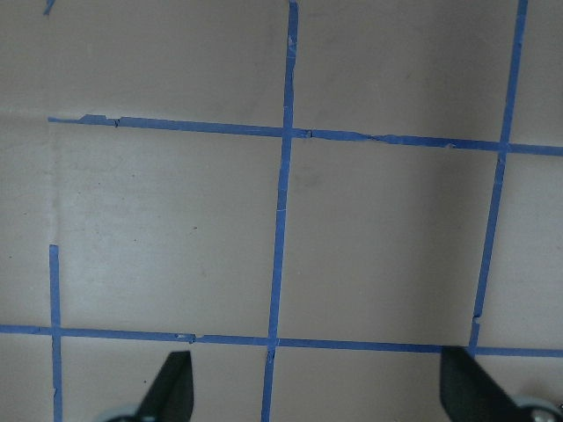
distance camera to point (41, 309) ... 45.7 centimetres
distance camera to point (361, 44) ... 42.3 centimetres
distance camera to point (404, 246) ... 46.1 centimetres
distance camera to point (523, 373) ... 49.4 centimetres
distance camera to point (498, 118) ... 44.1 centimetres
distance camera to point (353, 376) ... 48.5 centimetres
